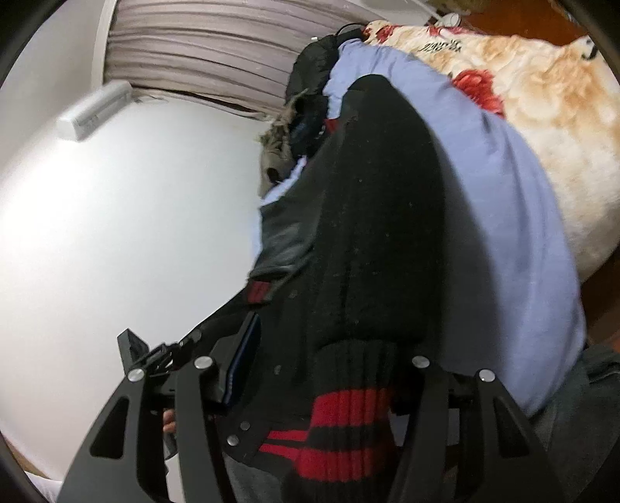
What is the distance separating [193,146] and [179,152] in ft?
0.392

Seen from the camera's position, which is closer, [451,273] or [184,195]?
[451,273]

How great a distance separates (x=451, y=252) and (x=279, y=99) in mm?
1964

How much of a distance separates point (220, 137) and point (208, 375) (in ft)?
5.791

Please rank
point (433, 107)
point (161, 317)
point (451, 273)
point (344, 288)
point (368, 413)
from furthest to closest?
point (161, 317), point (433, 107), point (451, 273), point (344, 288), point (368, 413)

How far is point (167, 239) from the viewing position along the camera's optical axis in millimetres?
966

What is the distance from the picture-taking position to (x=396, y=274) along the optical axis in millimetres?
102

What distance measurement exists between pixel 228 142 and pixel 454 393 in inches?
70.03

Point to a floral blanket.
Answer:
[543,96]

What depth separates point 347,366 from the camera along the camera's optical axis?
83 mm

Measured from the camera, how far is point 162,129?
1.247m

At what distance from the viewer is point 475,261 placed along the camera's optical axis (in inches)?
4.79

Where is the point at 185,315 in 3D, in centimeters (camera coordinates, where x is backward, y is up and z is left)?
(-86.3, -22.9, 51.5)

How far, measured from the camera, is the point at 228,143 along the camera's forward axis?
145.7 centimetres

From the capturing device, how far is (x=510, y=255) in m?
0.103

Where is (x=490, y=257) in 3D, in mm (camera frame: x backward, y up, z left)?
(-113, 2, -109)

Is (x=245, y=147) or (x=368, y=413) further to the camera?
(x=245, y=147)

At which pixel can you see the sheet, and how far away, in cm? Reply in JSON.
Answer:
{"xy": [503, 216], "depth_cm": 10.8}

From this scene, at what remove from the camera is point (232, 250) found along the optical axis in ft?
3.624

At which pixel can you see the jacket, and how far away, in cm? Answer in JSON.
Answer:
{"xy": [372, 216], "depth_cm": 11.2}
